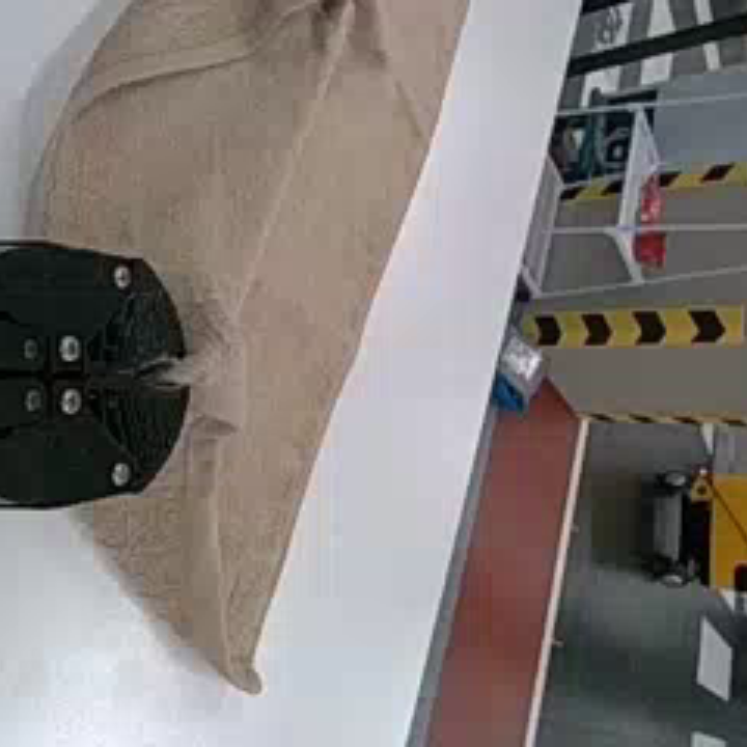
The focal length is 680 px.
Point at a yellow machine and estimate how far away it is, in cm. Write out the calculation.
Location: (717, 530)
Opposite edges: (716, 586), (727, 478)
Apparent size = √((727 - 716)² + (586 - 478)²) = 109 px
Real size ≈ 69.5 cm
Depth = focal length × real size / apparent size = 680 × 69.5 / 109 = 433.6 cm
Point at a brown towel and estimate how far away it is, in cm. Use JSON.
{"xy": [231, 163], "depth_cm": 35.5}
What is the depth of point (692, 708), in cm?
562.5
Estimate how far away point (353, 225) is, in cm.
45.5
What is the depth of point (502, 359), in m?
2.353
